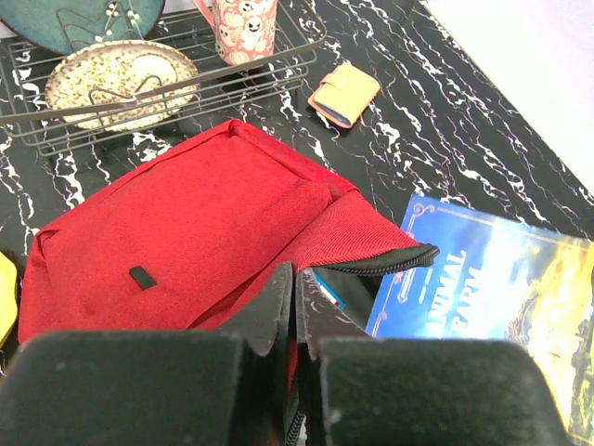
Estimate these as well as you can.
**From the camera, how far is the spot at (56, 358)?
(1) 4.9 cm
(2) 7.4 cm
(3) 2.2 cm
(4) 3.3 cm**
(4)

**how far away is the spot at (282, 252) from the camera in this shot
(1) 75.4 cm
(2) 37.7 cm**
(2)

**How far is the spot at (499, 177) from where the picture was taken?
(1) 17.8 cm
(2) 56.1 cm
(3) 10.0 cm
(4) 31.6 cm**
(2)

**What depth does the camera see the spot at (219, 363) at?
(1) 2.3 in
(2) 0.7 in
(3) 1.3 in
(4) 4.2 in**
(3)

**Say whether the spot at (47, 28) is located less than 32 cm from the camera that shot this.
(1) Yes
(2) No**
(2)

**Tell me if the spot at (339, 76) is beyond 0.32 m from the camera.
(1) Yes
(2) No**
(1)

